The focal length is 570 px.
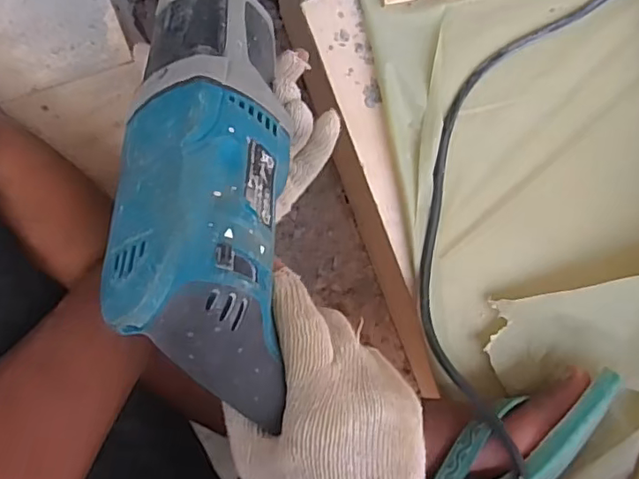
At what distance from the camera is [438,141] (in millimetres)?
448

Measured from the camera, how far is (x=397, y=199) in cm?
46.0

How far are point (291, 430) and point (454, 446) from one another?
181mm

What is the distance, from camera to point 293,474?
0.948ft

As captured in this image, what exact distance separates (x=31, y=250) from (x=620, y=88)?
469mm

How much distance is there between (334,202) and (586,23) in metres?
0.344

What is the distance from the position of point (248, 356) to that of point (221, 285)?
0.039m

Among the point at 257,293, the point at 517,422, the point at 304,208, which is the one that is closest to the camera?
the point at 257,293

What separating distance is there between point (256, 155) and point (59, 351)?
0.156 metres

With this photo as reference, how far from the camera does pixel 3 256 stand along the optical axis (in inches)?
13.46

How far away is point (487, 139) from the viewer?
46.9cm

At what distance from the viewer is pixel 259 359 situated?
289 millimetres

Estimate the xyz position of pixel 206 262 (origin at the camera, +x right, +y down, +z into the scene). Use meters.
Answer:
(-0.052, 0.010, 0.269)

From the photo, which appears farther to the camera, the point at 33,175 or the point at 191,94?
the point at 33,175

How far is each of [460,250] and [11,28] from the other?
0.393 metres

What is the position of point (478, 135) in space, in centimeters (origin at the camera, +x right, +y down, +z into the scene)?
(13.4, -8.8, 46.8)

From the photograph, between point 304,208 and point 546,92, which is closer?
point 546,92

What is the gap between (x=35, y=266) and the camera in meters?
0.355

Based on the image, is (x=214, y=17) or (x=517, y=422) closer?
(x=214, y=17)

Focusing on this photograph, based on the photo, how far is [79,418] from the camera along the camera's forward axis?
332 mm

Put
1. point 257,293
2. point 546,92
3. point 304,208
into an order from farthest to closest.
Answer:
point 304,208 → point 546,92 → point 257,293

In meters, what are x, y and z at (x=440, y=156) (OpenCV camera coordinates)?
(0.099, -0.069, 0.457)

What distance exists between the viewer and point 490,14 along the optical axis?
1.486 feet
